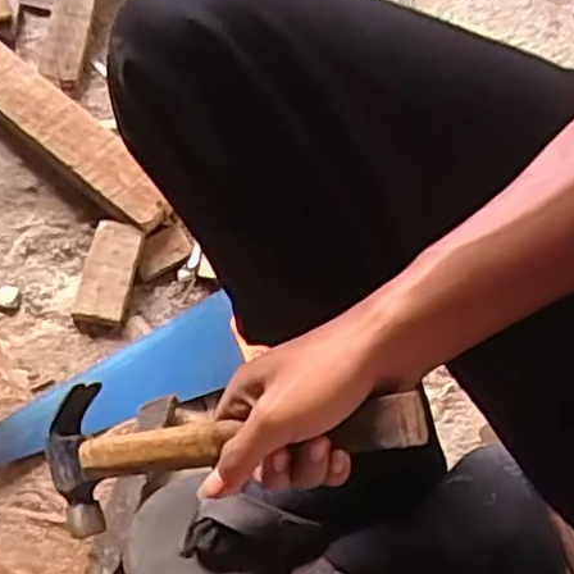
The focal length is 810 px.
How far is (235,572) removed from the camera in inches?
26.26

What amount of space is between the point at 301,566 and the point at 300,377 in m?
0.320

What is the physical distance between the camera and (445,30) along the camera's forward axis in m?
0.515

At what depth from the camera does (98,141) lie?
0.876 metres

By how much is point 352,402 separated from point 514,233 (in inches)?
4.78

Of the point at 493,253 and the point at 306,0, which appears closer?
the point at 493,253

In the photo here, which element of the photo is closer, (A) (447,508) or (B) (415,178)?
(B) (415,178)

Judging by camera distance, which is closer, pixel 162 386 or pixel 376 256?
pixel 376 256

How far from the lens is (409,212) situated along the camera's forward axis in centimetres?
57.2

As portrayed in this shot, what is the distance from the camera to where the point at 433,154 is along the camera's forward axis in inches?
21.77

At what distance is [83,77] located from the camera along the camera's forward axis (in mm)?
981

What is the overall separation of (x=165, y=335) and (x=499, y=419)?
0.410 m

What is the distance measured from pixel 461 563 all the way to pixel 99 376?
0.382m

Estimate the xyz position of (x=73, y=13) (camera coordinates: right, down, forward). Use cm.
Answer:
(-25.7, -32.8, 98.3)

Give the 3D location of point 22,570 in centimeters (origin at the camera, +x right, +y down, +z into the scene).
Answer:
(-23.7, 25.4, 70.3)

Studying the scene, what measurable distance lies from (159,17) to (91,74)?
58.2cm

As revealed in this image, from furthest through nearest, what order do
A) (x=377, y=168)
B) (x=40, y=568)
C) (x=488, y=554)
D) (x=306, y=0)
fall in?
(x=40, y=568)
(x=488, y=554)
(x=377, y=168)
(x=306, y=0)

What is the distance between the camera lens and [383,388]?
42.2cm

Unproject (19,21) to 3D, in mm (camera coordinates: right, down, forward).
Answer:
(-346, -344, 1055)

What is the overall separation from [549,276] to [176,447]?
0.757 feet

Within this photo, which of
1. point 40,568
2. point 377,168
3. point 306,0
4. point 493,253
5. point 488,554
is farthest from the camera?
point 40,568

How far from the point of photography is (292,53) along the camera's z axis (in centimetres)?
48.4

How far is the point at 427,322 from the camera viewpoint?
41.9cm
